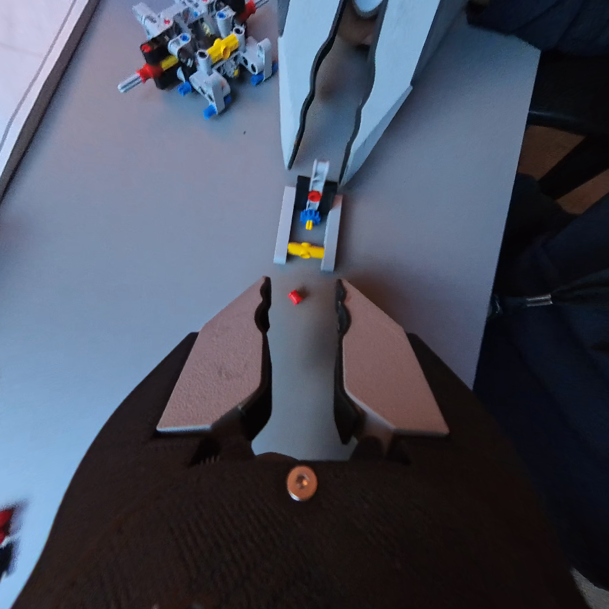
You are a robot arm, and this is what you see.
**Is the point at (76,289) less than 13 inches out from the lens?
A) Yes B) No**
A

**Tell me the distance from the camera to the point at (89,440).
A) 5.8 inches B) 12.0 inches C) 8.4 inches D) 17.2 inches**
A

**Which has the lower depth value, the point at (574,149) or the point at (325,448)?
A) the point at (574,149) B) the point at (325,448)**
B

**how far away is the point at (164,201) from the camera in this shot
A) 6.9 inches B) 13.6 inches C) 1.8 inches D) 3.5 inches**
A

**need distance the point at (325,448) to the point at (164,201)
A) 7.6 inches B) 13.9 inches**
A

